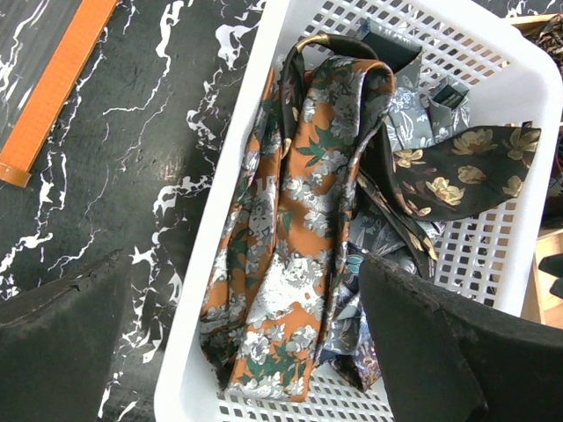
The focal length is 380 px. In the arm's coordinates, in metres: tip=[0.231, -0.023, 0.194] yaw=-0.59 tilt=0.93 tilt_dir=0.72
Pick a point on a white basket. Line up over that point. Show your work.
White basket: at (480, 52)
Going straight down, the gripper lands at: (203, 246)
Error right in the picture ≈ 0.230 m
Error up in the picture ≈ 0.151 m
Picture right, in the arm's axes = (cos(yaw), sin(yaw)) = (cos(-0.59), sin(-0.59)) = (0.831, -0.556)
Picture up, in the arm's axes = (-sin(yaw), cos(yaw)) = (0.556, 0.831)
Move = error right × picture right + error up × picture up = 0.230 × (0.831, -0.556) + 0.151 × (0.556, 0.831) = (0.275, -0.002) m
New position = tip + move = (0.231, -0.023) + (0.275, -0.002) = (0.506, -0.025) m
Length of the move = √(0.275² + (-0.002)²) = 0.275 m
Lined up before moving (within 0.02 m)? 0.275 ≥ 0.02, so no
